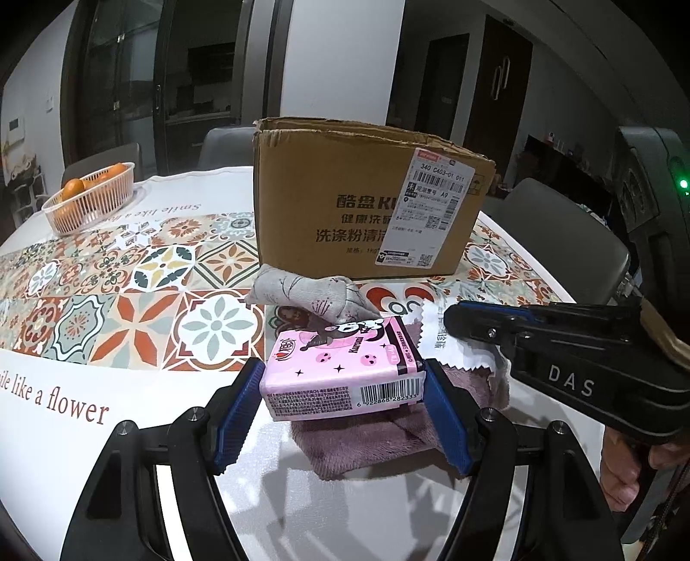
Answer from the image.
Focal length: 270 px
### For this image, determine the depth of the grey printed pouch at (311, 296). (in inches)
Its depth is about 5.9 in.

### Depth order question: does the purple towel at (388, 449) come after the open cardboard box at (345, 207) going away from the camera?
No

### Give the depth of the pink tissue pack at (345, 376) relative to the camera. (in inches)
4.1 in, roughly.

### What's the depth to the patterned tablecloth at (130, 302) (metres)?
About 0.217 m from the camera.

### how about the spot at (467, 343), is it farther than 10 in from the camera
No

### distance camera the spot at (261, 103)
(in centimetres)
Approximately 115.6 cm.

